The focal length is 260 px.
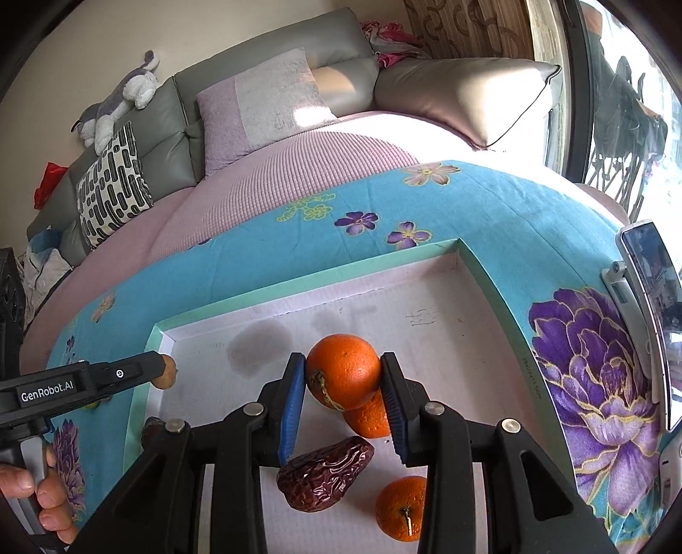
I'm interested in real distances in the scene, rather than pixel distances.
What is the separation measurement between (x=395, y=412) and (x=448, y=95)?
0.57 m

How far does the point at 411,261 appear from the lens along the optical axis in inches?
7.46

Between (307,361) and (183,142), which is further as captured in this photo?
(183,142)

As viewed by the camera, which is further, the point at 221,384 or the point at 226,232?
the point at 226,232

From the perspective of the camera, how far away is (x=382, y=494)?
9.5cm

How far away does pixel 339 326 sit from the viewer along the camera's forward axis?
0.627 ft

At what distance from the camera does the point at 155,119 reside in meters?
0.68

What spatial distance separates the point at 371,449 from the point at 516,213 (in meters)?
0.25

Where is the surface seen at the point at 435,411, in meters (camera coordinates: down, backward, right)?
(0.037, -0.073, 0.030)

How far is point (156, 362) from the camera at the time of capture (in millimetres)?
142

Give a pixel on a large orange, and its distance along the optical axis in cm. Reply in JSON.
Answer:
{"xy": [342, 370], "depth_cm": 10.1}

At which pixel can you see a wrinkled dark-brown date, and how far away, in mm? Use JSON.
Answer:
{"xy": [326, 475], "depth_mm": 104}

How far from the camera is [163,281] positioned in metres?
0.32

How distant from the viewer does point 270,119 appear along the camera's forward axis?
22.51 inches

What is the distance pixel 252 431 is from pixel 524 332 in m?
0.17

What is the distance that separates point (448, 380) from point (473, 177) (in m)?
0.27

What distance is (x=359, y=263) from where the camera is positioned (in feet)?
0.61

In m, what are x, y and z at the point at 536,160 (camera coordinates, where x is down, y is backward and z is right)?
(-0.274, -0.374, 0.407)

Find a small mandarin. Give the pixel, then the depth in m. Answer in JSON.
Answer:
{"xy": [401, 507], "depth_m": 0.084}
